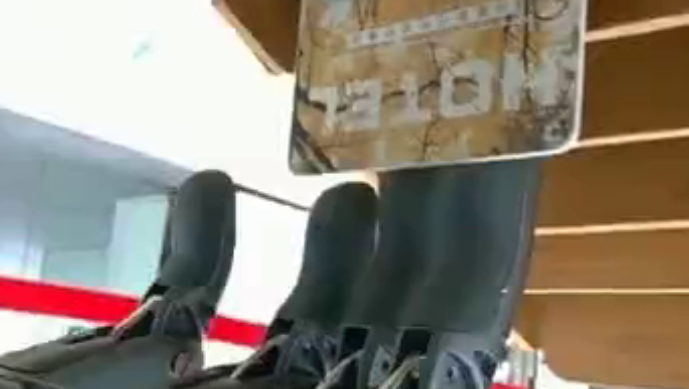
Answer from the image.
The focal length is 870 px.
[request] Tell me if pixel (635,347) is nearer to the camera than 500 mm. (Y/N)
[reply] Y.
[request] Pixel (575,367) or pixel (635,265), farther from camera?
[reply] Pixel (575,367).
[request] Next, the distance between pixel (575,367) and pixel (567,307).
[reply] 16 mm.
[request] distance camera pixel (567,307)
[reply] 230 mm.
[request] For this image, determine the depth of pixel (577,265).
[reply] 204 mm.
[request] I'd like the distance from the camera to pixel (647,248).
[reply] 193 mm.
